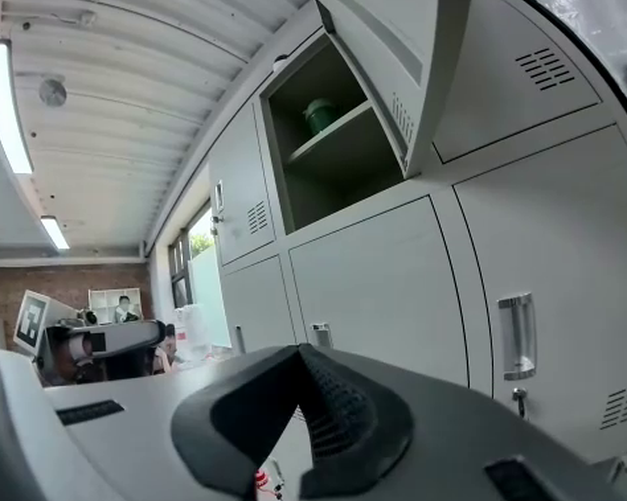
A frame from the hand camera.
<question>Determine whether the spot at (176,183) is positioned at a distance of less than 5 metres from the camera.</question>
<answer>yes</answer>
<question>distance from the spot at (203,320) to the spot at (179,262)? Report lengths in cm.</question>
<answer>222.3 centimetres</answer>
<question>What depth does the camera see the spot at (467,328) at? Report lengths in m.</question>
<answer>0.208 metres</answer>
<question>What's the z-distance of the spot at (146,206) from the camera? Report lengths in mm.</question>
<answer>2416 millimetres</answer>
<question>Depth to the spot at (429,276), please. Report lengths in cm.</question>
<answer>24.0 centimetres</answer>
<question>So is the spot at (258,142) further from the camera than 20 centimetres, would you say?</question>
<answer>yes</answer>
